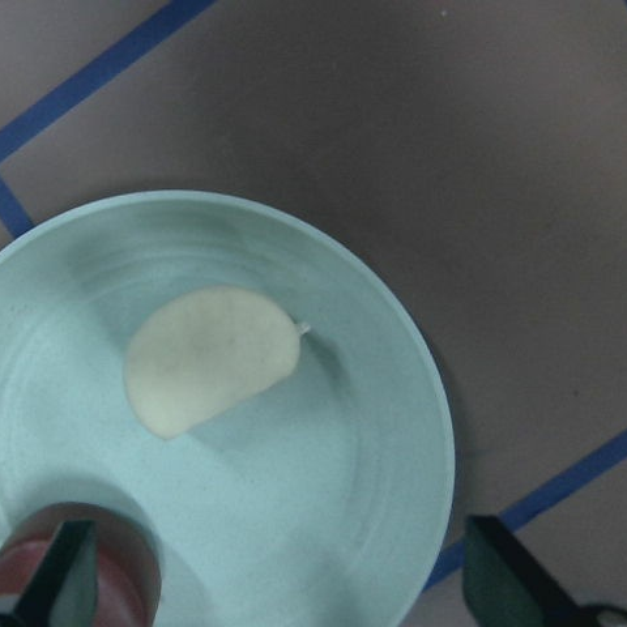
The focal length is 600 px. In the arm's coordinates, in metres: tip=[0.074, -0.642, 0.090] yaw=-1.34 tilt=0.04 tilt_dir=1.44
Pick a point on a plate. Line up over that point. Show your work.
Plate: at (295, 512)
Where the gripper would land: (266, 441)
Offset right in the image: about 0.012 m
Offset up in the image: about -0.029 m
Image right, in the arm's axes = (cos(yaw), sin(yaw)) = (cos(-1.34), sin(-1.34)) = (0.229, -0.973)
Image up, in the arm's axes = (-sin(yaw), cos(yaw)) = (0.973, 0.229)
Move = offset right * image right + offset up * image up = 0.012 * (0.229, -0.973) + (-0.029) * (0.973, 0.229) = (-0.025, -0.018) m
New position = tip + move = (0.074, -0.642) + (-0.025, -0.018) = (0.049, -0.660) m
Distance to move = sqrt((-0.025)^2 + (-0.018)^2) = 0.031 m
Lined up already (within 0.02 m)? 0.031 >= 0.02, so no
